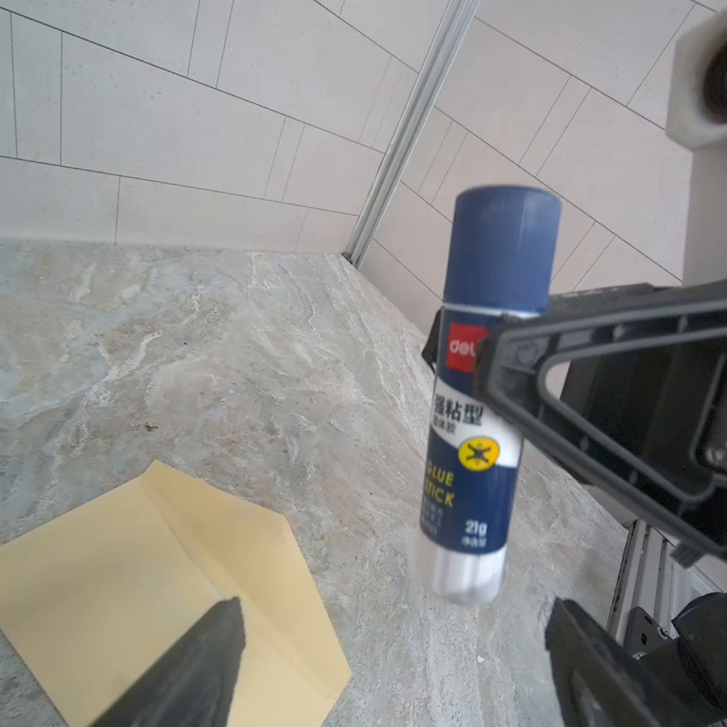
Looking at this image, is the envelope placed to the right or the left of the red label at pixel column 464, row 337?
Left
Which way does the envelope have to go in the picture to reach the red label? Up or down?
Up
